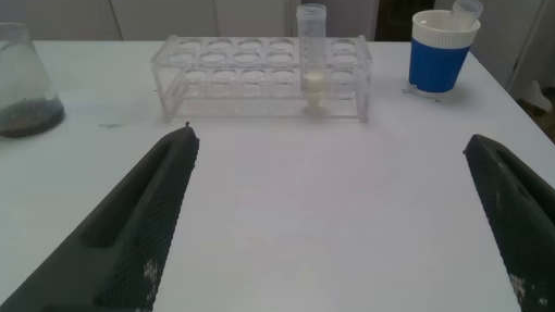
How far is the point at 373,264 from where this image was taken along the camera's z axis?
262 millimetres

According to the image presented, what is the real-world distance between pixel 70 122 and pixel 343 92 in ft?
1.06

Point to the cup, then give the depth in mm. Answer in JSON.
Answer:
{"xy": [442, 51], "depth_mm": 400}

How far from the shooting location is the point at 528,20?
1334mm

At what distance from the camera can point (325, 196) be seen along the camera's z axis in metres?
0.32

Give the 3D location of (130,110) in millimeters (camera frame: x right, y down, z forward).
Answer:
(-182, -57, 450)

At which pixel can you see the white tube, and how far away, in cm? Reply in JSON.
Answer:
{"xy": [312, 47], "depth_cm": 37.1}

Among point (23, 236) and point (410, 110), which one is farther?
point (410, 110)

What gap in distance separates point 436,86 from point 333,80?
0.14 m

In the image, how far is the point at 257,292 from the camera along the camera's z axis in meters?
0.25

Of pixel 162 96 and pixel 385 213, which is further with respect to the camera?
pixel 162 96

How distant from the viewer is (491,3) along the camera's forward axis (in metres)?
1.34

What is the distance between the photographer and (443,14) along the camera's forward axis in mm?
431

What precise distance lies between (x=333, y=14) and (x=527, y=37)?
0.84m

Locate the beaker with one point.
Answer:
(5, 78)

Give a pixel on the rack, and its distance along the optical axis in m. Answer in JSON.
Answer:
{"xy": [241, 67], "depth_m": 0.392}

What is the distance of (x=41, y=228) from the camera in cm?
30.8

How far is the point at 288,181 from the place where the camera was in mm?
337

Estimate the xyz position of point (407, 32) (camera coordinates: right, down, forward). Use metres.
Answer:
(0.920, -0.876, 2.434)

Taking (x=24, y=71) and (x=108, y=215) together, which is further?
(x=24, y=71)

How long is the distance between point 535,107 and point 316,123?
1.72 m
